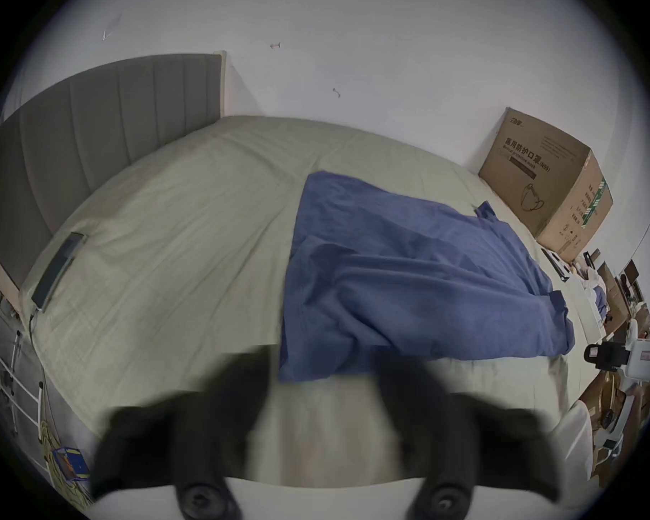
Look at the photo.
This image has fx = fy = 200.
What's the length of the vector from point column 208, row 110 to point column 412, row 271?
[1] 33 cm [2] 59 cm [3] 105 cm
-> 3
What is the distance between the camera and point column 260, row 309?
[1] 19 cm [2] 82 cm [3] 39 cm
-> 1
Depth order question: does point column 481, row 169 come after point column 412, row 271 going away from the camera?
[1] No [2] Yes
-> 2
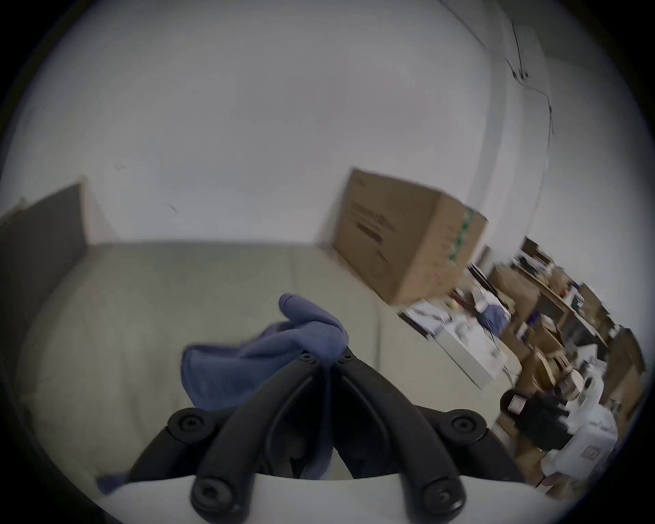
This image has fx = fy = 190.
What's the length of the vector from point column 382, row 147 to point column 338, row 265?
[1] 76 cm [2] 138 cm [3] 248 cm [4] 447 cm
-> 1
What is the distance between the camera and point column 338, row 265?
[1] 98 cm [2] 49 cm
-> 1
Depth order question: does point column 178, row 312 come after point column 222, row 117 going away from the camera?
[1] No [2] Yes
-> 1
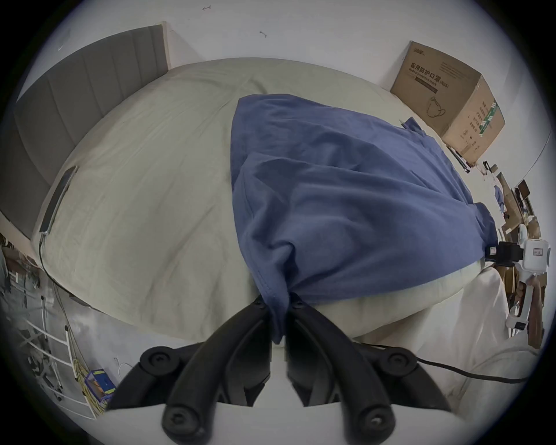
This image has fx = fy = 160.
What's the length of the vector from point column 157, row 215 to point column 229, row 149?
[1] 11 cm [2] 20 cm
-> 1
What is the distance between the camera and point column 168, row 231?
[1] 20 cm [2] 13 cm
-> 2
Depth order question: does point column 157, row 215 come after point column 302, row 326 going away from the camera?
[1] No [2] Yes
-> 2
